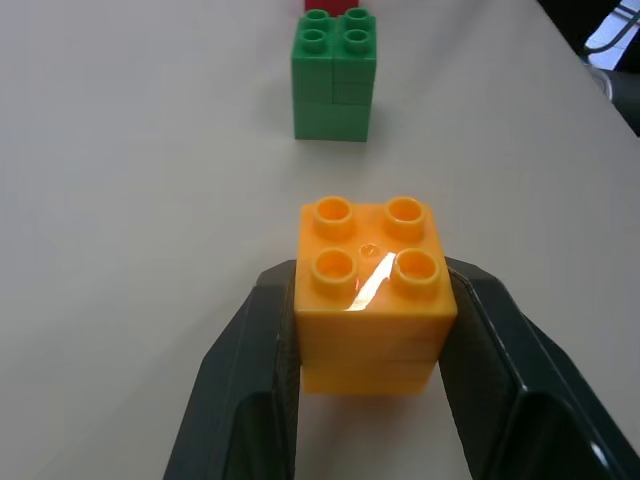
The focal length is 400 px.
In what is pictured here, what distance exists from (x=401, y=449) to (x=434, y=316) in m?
0.036

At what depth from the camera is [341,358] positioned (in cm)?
8.5

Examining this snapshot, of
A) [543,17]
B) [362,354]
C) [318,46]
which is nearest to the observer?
[362,354]

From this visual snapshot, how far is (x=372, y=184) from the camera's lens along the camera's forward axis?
15.5cm

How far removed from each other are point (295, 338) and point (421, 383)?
0.118ft

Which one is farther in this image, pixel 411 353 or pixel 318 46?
pixel 318 46

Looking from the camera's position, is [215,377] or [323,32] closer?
[215,377]

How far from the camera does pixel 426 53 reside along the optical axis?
211mm

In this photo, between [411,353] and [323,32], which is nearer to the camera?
[411,353]

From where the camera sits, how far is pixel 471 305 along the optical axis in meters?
0.071

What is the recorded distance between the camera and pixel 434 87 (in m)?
0.193

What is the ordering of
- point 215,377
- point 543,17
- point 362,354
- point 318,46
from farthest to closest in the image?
point 543,17 > point 318,46 > point 362,354 > point 215,377

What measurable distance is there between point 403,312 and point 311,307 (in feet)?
0.056

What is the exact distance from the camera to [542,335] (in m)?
0.064

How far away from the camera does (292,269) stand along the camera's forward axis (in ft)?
0.277

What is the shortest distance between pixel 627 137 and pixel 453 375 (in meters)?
0.162

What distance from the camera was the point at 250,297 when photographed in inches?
2.88

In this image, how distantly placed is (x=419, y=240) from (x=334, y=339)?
28mm

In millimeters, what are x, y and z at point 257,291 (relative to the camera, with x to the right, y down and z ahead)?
(-12, 9, 75)

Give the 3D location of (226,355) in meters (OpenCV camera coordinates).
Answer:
(-0.015, 0.018, 0.063)

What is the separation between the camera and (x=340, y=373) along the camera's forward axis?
0.295 ft

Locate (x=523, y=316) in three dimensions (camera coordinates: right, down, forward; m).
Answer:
(0.035, 0.013, 0.067)
